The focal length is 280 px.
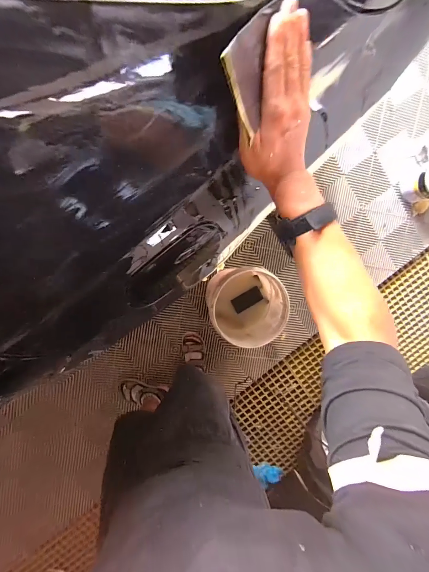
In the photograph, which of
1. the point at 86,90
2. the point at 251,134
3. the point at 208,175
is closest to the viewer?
the point at 86,90

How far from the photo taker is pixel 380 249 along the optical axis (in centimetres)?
137.0

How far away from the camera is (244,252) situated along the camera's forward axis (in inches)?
50.51

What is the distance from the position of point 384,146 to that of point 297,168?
1.308 meters

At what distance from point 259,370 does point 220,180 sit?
1.156m

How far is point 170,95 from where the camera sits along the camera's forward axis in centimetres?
23.7

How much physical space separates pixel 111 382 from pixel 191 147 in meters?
1.225

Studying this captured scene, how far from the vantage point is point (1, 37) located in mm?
157

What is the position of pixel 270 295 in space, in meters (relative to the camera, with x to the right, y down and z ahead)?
(0.235, 0.039, 1.156)

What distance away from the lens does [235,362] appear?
134.0 centimetres

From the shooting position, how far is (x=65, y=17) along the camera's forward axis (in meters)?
0.171

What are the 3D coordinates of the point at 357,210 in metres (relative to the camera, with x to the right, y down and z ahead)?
(0.689, -0.367, 1.336)

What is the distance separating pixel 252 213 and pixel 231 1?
0.854ft

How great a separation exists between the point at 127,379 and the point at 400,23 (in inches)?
52.52

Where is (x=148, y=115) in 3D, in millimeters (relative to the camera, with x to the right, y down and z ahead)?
(-56, -146, 237)

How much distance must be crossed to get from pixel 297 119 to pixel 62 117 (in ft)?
0.750

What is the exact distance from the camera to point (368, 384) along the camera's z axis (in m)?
0.260

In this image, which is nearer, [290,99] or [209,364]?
[290,99]

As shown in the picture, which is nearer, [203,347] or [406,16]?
[406,16]

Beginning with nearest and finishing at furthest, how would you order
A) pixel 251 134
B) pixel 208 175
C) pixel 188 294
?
pixel 251 134, pixel 208 175, pixel 188 294

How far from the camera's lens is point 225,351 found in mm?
1336

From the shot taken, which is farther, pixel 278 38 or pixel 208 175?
pixel 208 175

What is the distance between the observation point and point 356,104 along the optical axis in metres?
0.418
